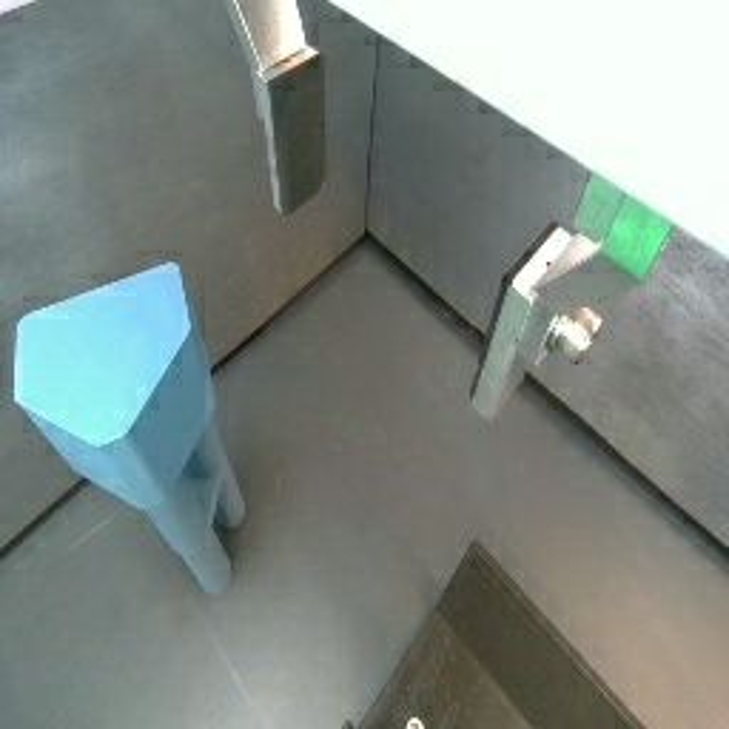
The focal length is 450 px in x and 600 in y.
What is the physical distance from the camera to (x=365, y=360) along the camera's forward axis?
0.35 meters

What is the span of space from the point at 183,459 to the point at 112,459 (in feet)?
0.12

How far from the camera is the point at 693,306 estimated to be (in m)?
0.28

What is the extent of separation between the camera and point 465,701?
0.24 metres

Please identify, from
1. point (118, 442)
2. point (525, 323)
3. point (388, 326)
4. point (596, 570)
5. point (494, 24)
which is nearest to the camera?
point (494, 24)

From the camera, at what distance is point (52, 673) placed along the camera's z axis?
253mm

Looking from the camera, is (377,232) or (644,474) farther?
(377,232)

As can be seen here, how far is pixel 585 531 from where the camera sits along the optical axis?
28.9 cm

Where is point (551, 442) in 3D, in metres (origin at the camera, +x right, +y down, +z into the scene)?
(0.140, 0.040, 0.319)

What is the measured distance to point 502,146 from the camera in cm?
34.4

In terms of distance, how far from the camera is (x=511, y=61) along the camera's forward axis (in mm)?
70

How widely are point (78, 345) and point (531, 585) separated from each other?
262 millimetres

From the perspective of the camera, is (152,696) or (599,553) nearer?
(152,696)

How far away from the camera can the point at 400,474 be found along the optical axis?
30.9 cm

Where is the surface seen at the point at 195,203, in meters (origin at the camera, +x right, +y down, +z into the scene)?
(-0.120, -0.092, 0.331)

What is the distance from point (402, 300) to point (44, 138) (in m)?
0.27

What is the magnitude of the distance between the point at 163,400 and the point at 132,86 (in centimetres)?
22.6

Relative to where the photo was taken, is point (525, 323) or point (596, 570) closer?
point (525, 323)

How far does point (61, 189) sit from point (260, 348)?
0.16 metres

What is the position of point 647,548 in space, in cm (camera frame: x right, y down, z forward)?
(18.8, 8.7, 28.4)

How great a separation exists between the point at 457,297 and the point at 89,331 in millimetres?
271

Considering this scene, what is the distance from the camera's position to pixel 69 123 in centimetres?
28.9

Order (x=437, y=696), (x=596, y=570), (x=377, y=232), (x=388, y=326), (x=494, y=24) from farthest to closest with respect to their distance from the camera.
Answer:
(x=377, y=232)
(x=388, y=326)
(x=596, y=570)
(x=437, y=696)
(x=494, y=24)
